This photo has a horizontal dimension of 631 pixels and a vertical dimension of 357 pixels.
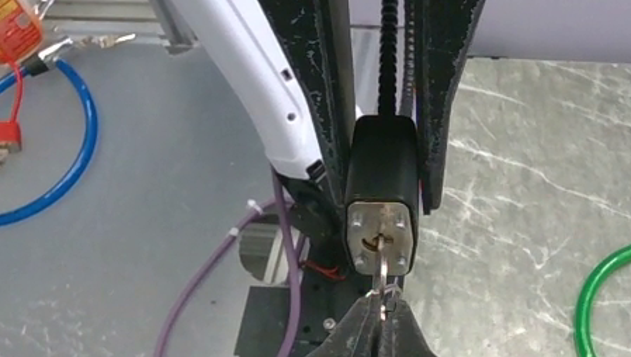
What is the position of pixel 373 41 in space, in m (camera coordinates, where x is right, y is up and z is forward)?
(0.070, 0.158, 0.722)

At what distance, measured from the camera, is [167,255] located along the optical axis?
23.38 inches

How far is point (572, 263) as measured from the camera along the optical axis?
1.679ft

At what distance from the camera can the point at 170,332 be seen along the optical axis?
0.543 meters

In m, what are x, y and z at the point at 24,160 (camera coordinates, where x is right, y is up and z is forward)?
(-0.304, 0.016, 0.700)

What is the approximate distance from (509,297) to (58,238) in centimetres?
43.6

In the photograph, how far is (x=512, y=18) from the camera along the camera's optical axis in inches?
26.12

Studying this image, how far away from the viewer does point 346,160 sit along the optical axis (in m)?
0.170

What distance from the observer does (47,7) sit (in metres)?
0.876

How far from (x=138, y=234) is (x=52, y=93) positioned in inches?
9.52

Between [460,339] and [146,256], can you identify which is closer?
[460,339]

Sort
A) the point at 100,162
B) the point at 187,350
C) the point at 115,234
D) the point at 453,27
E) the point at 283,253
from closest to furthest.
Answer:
the point at 453,27 < the point at 187,350 < the point at 283,253 < the point at 115,234 < the point at 100,162

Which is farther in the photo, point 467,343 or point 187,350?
point 187,350

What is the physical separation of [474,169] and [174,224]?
29.7 cm

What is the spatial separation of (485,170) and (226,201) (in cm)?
25.6

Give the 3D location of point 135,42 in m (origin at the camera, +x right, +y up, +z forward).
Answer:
(-0.212, 0.161, 0.791)

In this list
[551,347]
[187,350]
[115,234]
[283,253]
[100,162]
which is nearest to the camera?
[551,347]

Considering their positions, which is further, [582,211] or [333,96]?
[582,211]

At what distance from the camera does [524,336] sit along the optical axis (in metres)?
0.481

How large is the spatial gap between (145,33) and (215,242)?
13.16 inches

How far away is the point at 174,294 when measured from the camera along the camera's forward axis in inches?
22.30

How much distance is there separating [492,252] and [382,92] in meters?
0.390

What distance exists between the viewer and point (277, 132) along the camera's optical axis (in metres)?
0.420
